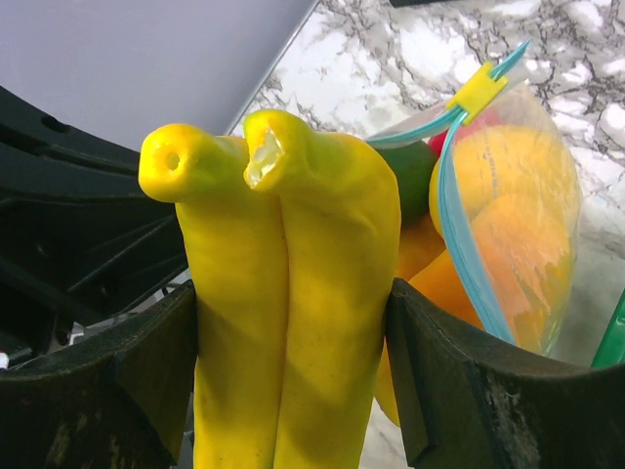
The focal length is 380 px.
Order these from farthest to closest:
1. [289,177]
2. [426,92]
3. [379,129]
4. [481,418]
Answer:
[379,129] → [426,92] → [289,177] → [481,418]

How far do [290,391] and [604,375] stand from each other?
9.9 centimetres

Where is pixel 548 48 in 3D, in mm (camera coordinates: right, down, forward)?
(190, -154, 309)

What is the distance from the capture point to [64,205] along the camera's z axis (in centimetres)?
12.7

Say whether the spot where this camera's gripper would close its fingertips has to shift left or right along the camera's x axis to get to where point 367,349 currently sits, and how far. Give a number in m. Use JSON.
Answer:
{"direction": "right", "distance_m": 0.023}

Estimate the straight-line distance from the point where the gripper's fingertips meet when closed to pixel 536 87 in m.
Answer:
0.28

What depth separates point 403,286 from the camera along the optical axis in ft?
0.42

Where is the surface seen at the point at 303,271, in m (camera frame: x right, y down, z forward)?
(-0.004, 0.010, 0.114)

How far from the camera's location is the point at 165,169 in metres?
0.09

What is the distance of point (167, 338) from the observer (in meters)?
0.10

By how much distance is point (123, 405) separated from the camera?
2.96 inches

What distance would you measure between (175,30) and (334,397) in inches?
19.99

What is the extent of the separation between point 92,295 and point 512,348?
0.477 feet

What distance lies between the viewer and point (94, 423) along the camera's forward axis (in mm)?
66

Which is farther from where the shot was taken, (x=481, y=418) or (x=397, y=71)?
(x=397, y=71)

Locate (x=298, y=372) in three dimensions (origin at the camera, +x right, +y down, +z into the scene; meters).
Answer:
(-0.005, 0.043, 0.121)

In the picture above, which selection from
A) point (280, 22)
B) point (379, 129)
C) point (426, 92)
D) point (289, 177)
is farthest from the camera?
point (280, 22)

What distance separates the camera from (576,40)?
0.976 feet

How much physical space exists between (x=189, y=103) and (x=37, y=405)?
0.56 meters

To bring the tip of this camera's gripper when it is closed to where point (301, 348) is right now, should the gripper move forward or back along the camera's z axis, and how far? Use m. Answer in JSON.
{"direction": "back", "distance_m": 0.029}

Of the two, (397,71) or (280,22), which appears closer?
(397,71)

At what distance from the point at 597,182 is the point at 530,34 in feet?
0.47

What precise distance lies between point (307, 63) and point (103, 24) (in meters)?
0.24

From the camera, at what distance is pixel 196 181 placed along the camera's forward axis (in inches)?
3.70

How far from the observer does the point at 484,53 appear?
1.120 ft

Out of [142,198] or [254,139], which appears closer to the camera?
[254,139]

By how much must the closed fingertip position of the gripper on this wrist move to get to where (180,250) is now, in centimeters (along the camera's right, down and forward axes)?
(-5.0, -1.4, 0.9)
